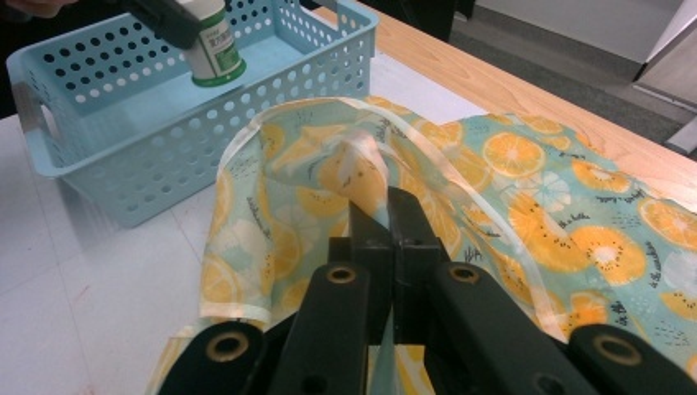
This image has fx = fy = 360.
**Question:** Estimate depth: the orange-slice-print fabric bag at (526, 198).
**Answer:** Depth: 28.1 cm.

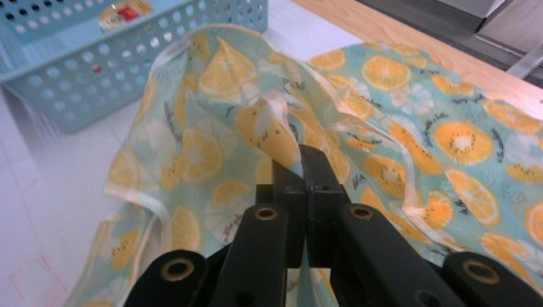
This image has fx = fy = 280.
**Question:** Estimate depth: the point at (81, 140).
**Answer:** Depth: 28.1 cm.

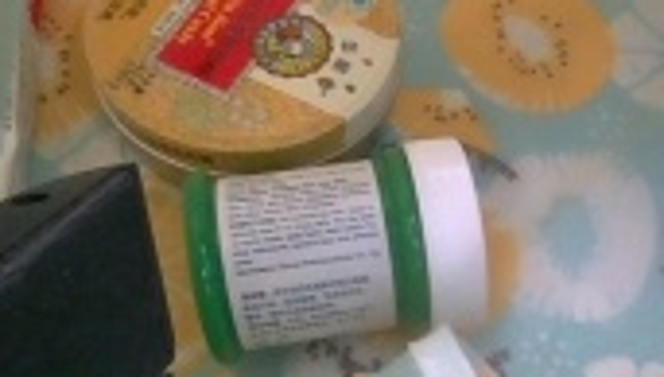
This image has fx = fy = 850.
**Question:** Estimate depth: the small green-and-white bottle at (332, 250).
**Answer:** Depth: 16.4 cm.

